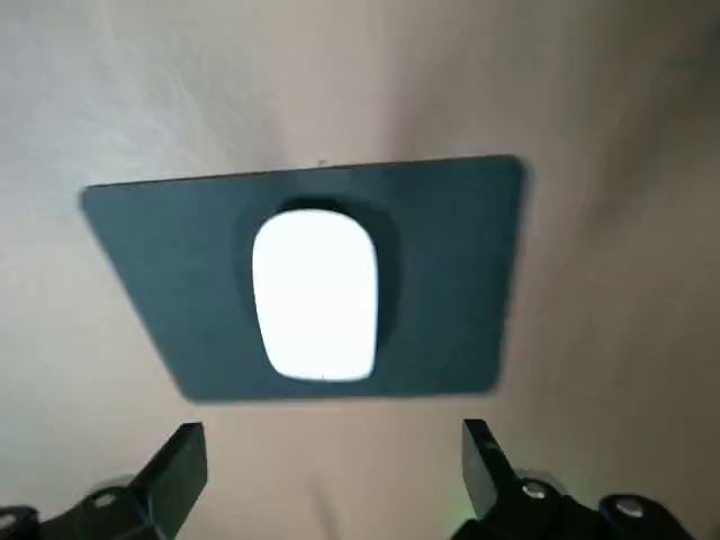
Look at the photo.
- how wide the mouse is?
- Approx. 5.7 centimeters.
